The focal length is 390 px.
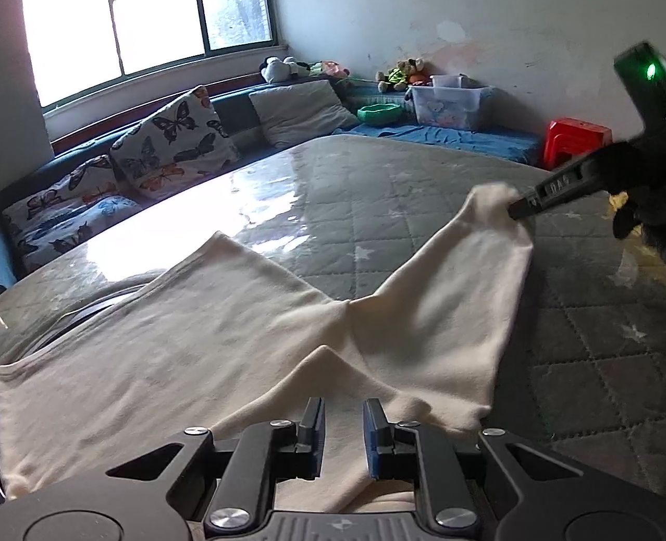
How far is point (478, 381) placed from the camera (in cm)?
19.1

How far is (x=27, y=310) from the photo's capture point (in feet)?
1.183

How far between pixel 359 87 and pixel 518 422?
273.1 cm

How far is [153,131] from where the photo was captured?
1.747 m

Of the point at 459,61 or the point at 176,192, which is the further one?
the point at 459,61

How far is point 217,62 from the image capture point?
103.94 inches

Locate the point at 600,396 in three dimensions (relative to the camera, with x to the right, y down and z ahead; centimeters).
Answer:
(15.8, 7.0, 17.9)

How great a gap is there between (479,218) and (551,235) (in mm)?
83

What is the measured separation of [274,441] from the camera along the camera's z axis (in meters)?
0.093

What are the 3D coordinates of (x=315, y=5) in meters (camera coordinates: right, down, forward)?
(-0.156, -2.143, 2.568)

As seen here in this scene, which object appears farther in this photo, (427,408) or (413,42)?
(413,42)

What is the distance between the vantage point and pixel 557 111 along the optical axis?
172.4 centimetres

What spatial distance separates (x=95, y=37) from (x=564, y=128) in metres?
2.966

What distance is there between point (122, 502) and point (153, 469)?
17 millimetres

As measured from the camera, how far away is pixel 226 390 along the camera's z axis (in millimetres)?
226

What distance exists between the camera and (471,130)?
1947 millimetres

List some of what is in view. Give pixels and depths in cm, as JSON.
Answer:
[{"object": "sleeve", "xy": [467, 284], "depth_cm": 27.3}, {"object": "toy box", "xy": [448, 105], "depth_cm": 196.8}, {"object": "grey quilted mattress", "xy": [383, 207], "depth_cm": 42.9}, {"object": "cream long-sleeved garment", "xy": [175, 332], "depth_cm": 28.5}]

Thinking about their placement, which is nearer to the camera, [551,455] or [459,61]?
[551,455]
